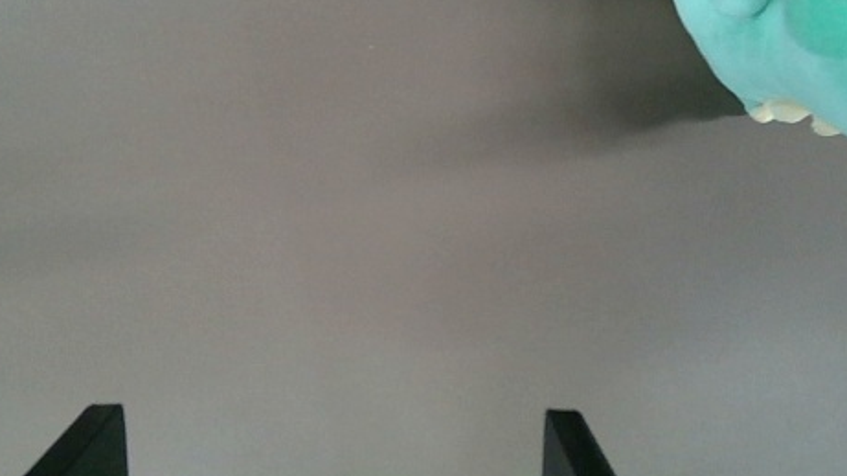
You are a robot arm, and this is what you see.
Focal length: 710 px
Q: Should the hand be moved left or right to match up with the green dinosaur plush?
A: Right.
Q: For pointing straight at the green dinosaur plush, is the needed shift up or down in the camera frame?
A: Up.
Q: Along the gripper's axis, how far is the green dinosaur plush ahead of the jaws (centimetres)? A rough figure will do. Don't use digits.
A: Fourteen centimetres.
